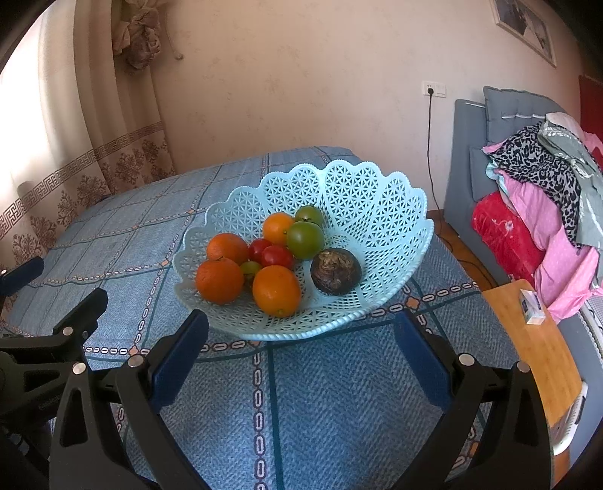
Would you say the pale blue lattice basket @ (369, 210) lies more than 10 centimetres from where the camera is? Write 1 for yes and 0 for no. 1
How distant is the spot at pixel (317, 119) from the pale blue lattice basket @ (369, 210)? roughly 105.5 centimetres
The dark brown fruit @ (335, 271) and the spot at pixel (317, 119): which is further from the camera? the spot at pixel (317, 119)
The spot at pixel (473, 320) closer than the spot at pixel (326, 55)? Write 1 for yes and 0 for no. 1
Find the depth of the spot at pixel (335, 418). roughly 10.8 centimetres
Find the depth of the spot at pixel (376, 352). roughly 14.0 centimetres
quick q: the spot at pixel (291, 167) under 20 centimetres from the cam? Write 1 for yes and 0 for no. 0
